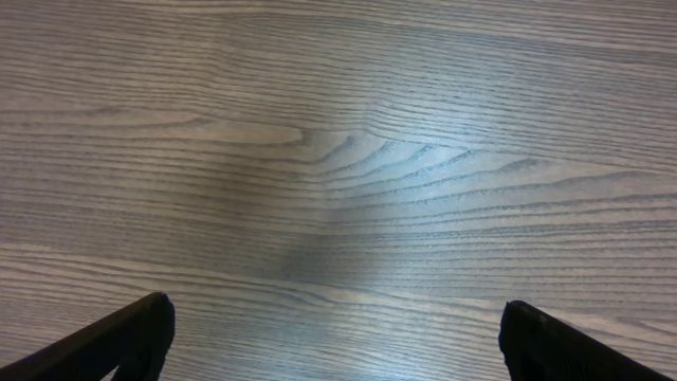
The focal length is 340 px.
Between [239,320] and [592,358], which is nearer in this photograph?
[592,358]

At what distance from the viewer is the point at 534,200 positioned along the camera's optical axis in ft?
0.889

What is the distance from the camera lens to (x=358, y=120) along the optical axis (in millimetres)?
269

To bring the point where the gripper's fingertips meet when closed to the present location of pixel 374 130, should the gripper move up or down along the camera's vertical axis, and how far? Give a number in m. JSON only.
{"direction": "up", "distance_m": 0.081}

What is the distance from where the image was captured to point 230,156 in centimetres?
27.2

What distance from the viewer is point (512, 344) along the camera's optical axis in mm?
89

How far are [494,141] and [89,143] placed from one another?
322 millimetres

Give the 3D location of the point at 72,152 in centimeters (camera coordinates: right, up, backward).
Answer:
(-21.5, 3.1, -27.4)

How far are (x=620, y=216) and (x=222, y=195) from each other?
1.042 ft

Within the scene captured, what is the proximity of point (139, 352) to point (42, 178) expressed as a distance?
27.8cm

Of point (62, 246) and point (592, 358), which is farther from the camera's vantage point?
point (62, 246)

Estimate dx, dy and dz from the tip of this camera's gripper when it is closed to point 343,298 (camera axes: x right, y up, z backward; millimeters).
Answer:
(4, -53, -183)

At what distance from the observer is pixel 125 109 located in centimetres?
27.1

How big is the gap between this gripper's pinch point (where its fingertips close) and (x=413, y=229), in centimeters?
18.8

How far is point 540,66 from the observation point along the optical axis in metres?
0.264

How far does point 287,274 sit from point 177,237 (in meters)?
0.094

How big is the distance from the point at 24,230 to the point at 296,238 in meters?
0.223

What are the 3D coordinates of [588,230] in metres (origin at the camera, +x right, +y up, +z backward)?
(0.199, -0.031, -0.272)

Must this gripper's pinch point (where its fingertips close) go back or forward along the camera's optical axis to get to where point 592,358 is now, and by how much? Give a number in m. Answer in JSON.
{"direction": "back", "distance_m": 0.032}

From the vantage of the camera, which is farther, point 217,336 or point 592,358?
point 217,336

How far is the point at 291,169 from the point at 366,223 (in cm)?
7.3

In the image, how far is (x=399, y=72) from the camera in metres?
0.266

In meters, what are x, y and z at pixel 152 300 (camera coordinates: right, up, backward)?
(-0.048, -0.028, -0.087)

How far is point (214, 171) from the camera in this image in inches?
10.75

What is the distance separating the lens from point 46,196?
0.906 feet
